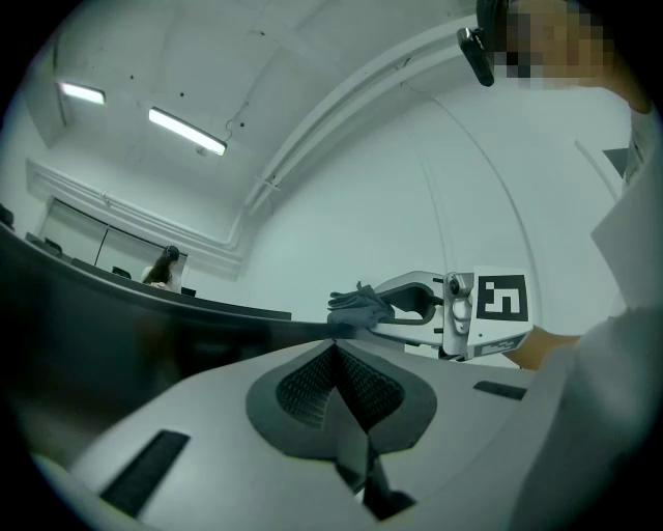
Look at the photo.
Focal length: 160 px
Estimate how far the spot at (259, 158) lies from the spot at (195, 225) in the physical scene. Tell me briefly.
The spot at (195, 225) and the spot at (259, 158) are 1.574 m apart.
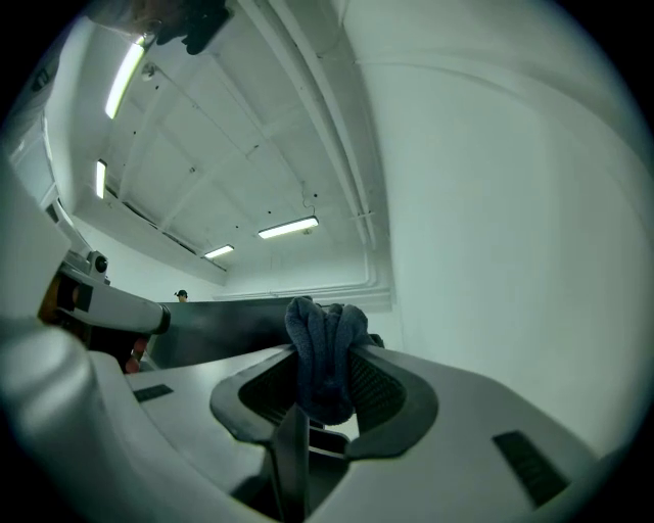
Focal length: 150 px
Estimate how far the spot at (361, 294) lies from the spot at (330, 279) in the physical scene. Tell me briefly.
The spot at (330, 279) and the spot at (361, 294) are 0.746 m apart.
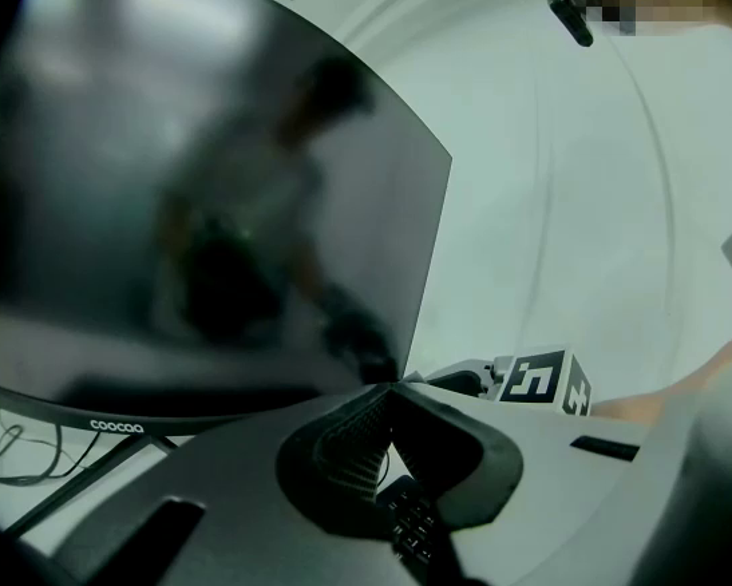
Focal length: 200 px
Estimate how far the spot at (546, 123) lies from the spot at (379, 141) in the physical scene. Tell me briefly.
The spot at (379, 141) and the spot at (546, 123) are 0.588 m apart.
